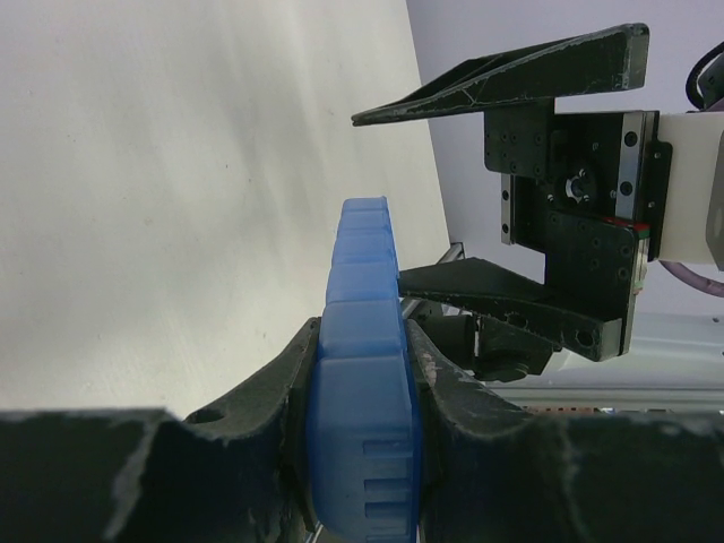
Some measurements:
Prompt: Quick one: depth of the spot at pixel (235, 220)? Say it as you would aloud.
Response: Twenty-seven centimetres.

Prompt: Straight-line distance, the spot at pixel (594, 248) to the spot at pixel (235, 220)? Say it as you would aloud.
Response: Twenty centimetres.

Prompt: What's the as-the-crow-flies distance from the spot at pixel (706, 303) to the spot at pixel (135, 173)? Say it as you would aloud.
Response: Eighty centimetres.

Prompt: Depth reading at the spot at pixel (279, 35)? Say it as you would aloud.
Response: Thirty-three centimetres.

Prompt: what is distance of the spot at pixel (594, 248) to the camera
Say it as you would aloud.
Response: Twenty centimetres.

Prompt: I need to know: is the spot at pixel (96, 93) nearer the camera than the spot at pixel (706, 303) is? (yes/no)
Response: Yes.

